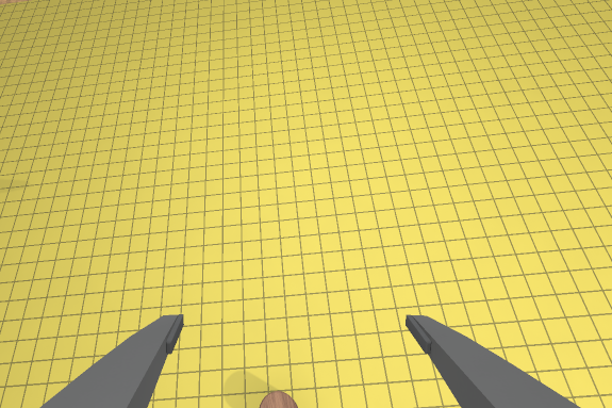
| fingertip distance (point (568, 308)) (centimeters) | 42 |
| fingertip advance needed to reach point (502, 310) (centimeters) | 27 |
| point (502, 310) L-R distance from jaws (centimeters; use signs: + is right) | 24 |
